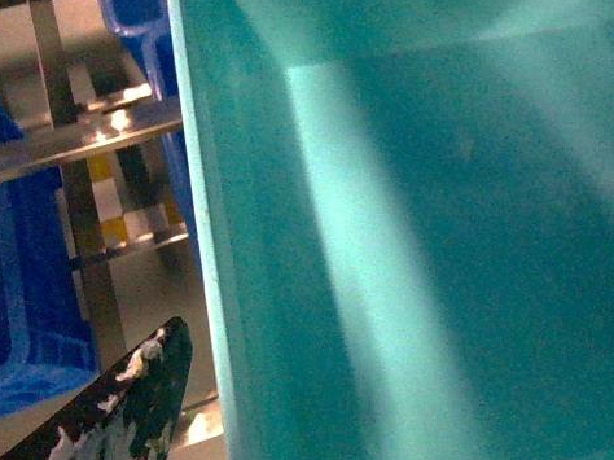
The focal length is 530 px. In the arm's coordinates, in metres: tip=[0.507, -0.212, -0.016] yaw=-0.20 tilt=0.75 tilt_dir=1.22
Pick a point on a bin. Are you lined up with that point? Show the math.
Bin: pixel (460, 152)
Going straight down, the gripper lands at: (345, 326)
Error right in the picture: about 0.063 m
Error up in the picture: about 0.087 m
Picture right, in the arm's axes = (cos(yaw), sin(yaw)) = (cos(-0.20), sin(-0.20)) = (0.980, -0.199)
Picture up, in the arm's axes = (-sin(yaw), cos(yaw)) = (0.199, 0.980)
Move = error right * picture right + error up * picture up = 0.063 * (0.980, -0.199) + 0.087 * (0.199, 0.980) = (0.079, 0.073) m
Target = tip + move = (0.507, -0.212) + (0.079, 0.073) = (0.586, -0.139) m
Length of the move = sqrt(0.079^2 + 0.073^2) = 0.108 m
Lined up (within 0.02 m)? 0.108 >= 0.02, so no
